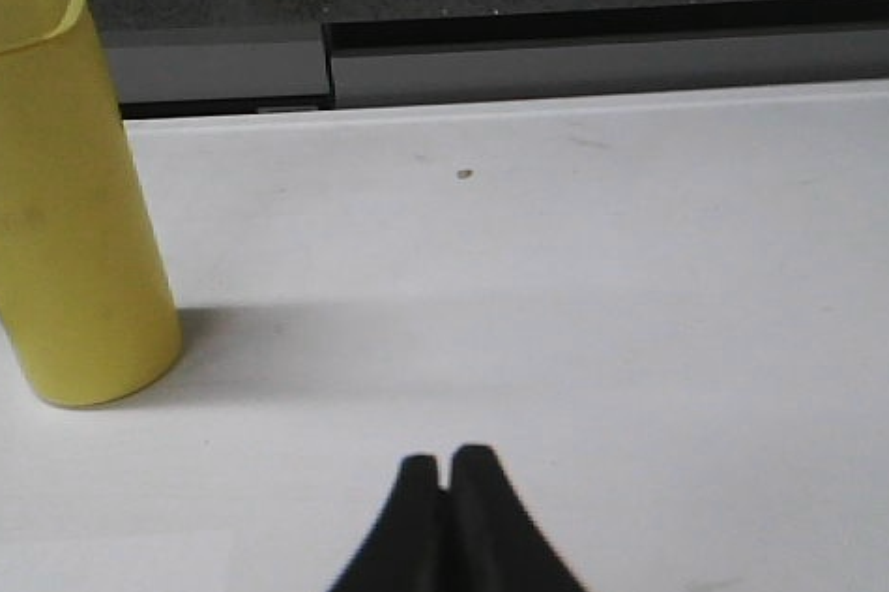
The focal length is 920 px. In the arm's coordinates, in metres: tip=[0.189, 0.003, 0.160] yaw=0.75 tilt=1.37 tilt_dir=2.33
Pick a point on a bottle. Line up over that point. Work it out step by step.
Bottle: at (29, 178)
Spot straight below the gripper: below the image
Offset right in the image ≈ -0.140 m
Offset up in the image ≈ 0.184 m
Image right, in the arm's axes = (cos(yaw), sin(yaw)) = (cos(0.75), sin(0.75)) = (0.732, 0.682)
Image up, in the arm's axes = (-sin(yaw), cos(yaw)) = (-0.682, 0.732)
Move = offset right * image right + offset up * image up = -0.140 * (0.732, 0.682) + 0.184 * (-0.682, 0.732) = (-0.228, 0.039) m
Target = tip + move = (0.189, 0.003) + (-0.228, 0.039) = (-0.039, 0.042) m
Distance to move = sqrt((-0.228)^2 + 0.039^2) = 0.231 m
Already lined up (within 0.02 m)? 0.231 >= 0.02, so no
